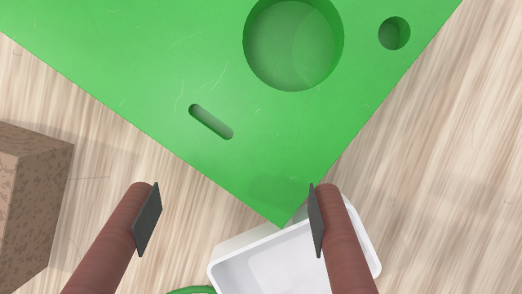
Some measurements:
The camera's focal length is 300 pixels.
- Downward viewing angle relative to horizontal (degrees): 81
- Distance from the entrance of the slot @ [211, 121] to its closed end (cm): 0.8
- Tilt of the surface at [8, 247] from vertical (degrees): 0
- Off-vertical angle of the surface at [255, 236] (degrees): 0
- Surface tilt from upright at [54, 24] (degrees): 90
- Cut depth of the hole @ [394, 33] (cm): 1.3
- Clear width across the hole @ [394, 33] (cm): 1.6
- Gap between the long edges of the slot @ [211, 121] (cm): 0.7
